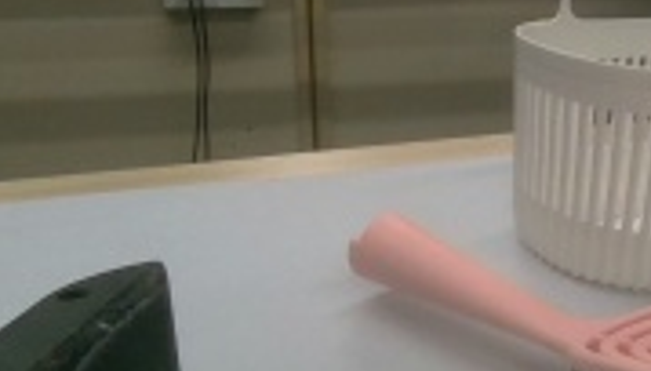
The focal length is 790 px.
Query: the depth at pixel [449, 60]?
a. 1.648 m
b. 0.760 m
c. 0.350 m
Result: a
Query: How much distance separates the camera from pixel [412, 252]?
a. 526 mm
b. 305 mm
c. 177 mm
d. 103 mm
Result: b
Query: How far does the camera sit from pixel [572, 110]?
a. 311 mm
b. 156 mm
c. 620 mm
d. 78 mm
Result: a
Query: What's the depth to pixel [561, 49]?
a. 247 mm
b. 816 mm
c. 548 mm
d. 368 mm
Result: d
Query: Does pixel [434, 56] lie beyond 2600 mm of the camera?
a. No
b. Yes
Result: a
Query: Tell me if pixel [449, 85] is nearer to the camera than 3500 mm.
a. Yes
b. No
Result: a
